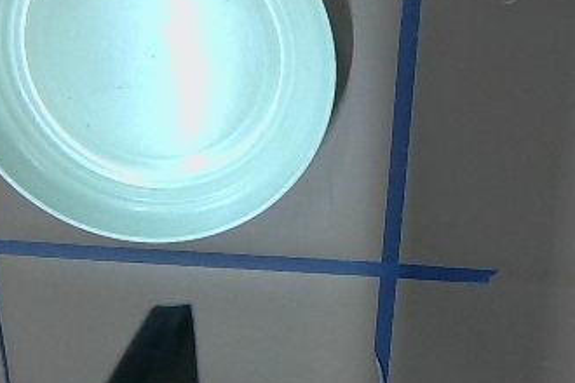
Depth aside, aligning with the plate @ x=140, y=49 needs a move of 14 cm to the left and 2 cm up.
The remaining forward travel before the fingers are even with the plate @ x=140, y=49 is 27 cm.
